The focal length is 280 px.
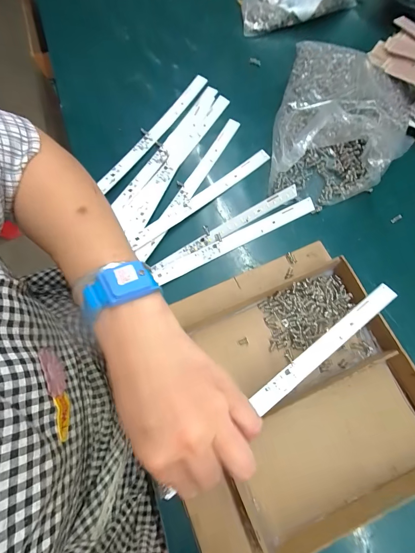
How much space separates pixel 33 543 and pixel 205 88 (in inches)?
21.34

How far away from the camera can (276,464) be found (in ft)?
0.91

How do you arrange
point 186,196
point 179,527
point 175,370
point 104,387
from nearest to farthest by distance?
1. point 175,370
2. point 179,527
3. point 104,387
4. point 186,196

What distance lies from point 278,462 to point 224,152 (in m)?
0.39

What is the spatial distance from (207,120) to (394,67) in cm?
26.9

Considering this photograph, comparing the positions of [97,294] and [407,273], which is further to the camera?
[407,273]

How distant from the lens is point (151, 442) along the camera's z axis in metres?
0.17

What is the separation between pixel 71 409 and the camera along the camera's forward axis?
242mm

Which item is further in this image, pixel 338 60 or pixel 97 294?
pixel 338 60

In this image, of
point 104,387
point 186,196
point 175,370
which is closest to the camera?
point 175,370

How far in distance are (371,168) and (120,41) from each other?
0.48 meters

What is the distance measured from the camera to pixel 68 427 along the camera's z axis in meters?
0.23

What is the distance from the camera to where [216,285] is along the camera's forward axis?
0.34 meters

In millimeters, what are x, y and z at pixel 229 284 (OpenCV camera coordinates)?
(27, 9, 337)

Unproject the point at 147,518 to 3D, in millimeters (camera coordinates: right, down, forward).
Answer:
(-74, 300, 350)

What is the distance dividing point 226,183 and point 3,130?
24.5cm

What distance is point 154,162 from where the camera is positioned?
387mm

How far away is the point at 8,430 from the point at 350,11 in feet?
2.62

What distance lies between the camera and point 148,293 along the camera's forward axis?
216mm

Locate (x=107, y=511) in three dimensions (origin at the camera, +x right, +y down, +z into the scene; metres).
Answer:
(-0.115, 0.269, 0.325)

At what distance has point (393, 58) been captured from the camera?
14.93 inches

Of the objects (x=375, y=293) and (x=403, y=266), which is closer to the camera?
(x=375, y=293)

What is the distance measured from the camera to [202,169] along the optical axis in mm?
389
